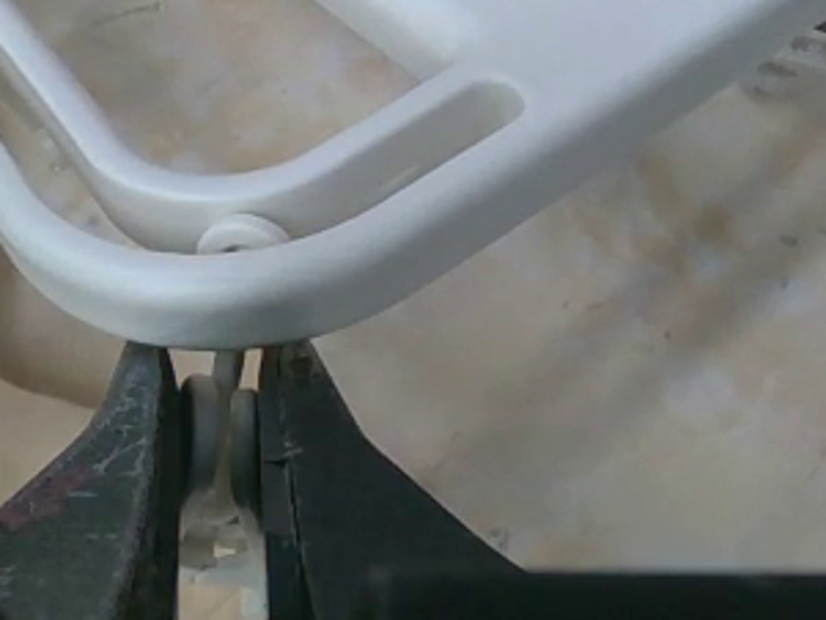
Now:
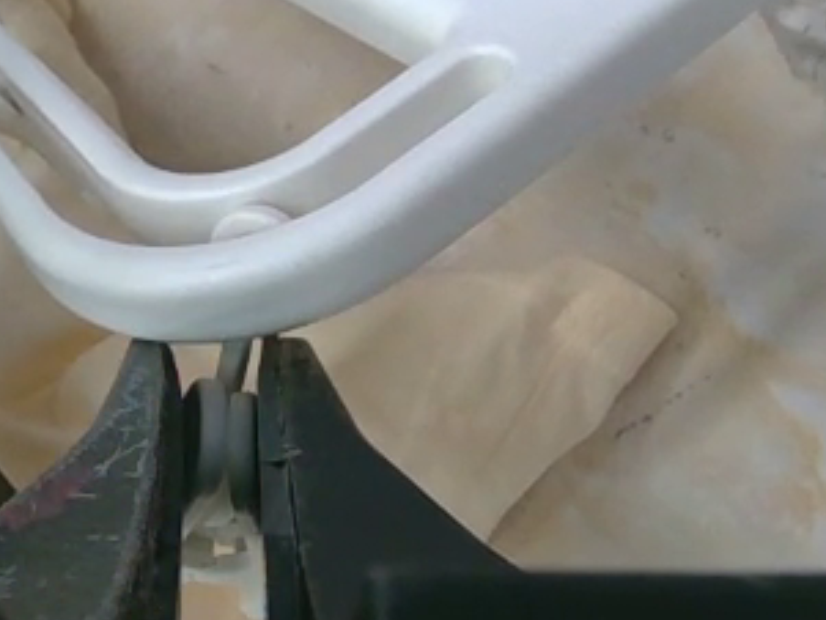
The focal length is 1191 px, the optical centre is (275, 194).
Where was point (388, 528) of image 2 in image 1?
on the gripper
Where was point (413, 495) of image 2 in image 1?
on the gripper
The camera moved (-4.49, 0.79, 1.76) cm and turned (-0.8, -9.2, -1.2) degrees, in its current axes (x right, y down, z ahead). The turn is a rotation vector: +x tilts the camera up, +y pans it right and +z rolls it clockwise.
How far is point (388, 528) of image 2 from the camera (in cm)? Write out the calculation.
Match in image 1: it moves with the camera, so can't triangulate
Depth ≈ 8.5 cm
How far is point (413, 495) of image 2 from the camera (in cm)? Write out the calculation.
Match in image 1: it moves with the camera, so can't triangulate
Depth ≈ 9.3 cm
